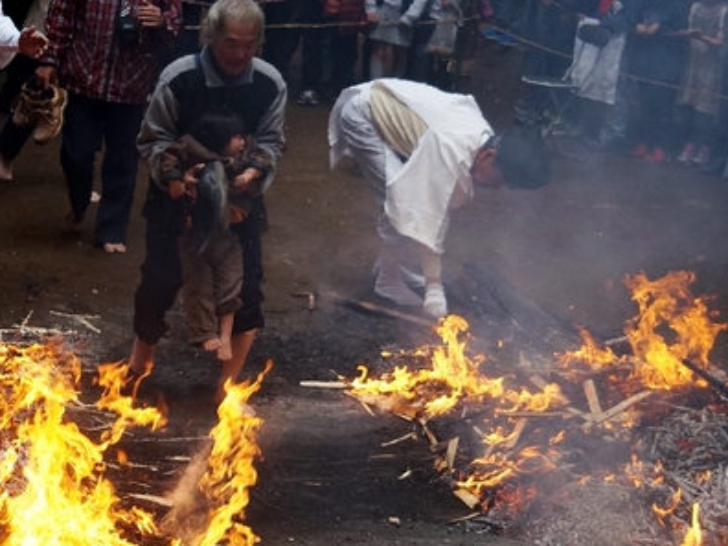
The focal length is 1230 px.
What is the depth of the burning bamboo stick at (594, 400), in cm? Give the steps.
Opposite edges: (586, 378), (598, 421)
Actual span ≈ 23.2 cm
Span in pixels = √((598 − 586)² + (421 − 378)²) = 45 px
Depth = focal length × actual span / span in pixels = 1230 × 23.2 / 45 = 634.1 cm
